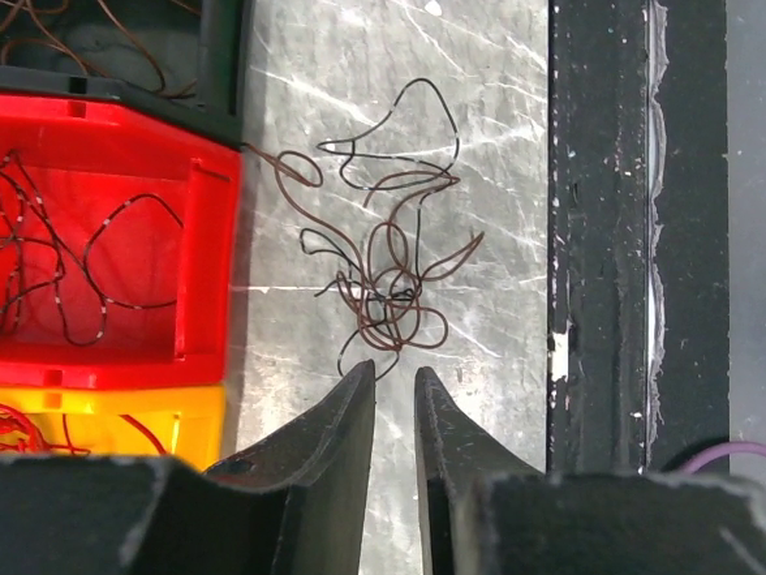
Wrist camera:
**Question:** Estimate how far the yellow plastic bin @ (184, 417) sits to the left or right of the gripper tips.
1: left by 10.6 cm 2: right by 10.6 cm
**Answer:** 1

**Question:** Where does the red plastic bin @ (87, 155) sit, left or right, with respect to the gripper?
1: left 2: right
**Answer:** 1

**Question:** L/R offset to the black plastic bin @ (201, 51) from the tips?
1: right by 10.2 cm 2: left by 10.2 cm
**Answer:** 2

**Question:** Estimate depth: the red plastic bin @ (87, 155).
1: 25.1 cm 2: 12.5 cm 3: 17.7 cm
**Answer:** 1

**Question:** How much farther forward along the gripper's pointing direction is the black plastic bin @ (201, 51) than the fingertips?
1: 5.9 cm 2: 10.2 cm 3: 17.7 cm
**Answer:** 3

**Question:** the depth at the yellow plastic bin @ (184, 417)?
1: 24.6 cm 2: 75.1 cm 3: 43.0 cm
**Answer:** 1

